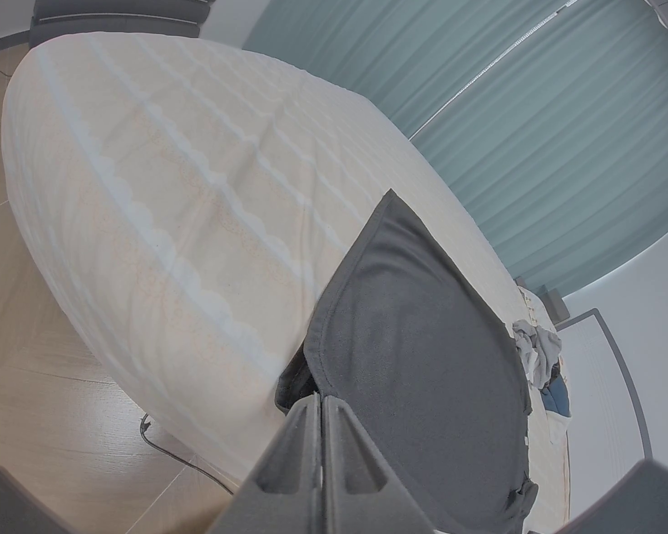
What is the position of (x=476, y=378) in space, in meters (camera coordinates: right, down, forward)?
(0.213, 0.160, 0.296)

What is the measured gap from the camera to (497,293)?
685mm

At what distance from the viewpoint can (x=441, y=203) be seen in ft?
2.519

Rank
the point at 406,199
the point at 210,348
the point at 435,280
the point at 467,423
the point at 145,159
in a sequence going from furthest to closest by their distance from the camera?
the point at 406,199 > the point at 435,280 > the point at 467,423 > the point at 145,159 > the point at 210,348

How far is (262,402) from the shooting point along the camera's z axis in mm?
130

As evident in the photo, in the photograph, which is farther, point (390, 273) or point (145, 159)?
point (390, 273)

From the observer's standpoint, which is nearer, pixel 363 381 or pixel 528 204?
pixel 363 381

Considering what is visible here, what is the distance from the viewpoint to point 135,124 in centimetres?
15.3

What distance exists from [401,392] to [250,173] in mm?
257

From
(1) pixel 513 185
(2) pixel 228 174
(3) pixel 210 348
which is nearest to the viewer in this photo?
(3) pixel 210 348

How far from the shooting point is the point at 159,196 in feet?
0.475

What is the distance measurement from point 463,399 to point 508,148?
174.3 cm

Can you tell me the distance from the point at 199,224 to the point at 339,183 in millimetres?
228

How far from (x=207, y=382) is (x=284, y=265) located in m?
0.106

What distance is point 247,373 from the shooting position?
132 millimetres

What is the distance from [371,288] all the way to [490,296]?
0.543 metres

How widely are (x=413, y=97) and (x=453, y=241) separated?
139.2 cm

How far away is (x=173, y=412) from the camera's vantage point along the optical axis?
0.135 m

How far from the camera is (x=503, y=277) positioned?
100.5 centimetres

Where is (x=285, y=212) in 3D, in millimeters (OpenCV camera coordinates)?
(-47, -54, 226)

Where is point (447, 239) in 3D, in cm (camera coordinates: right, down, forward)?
(28.9, -7.1, 56.6)

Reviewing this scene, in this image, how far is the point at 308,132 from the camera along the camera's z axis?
0.365 m

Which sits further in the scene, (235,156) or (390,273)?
(390,273)
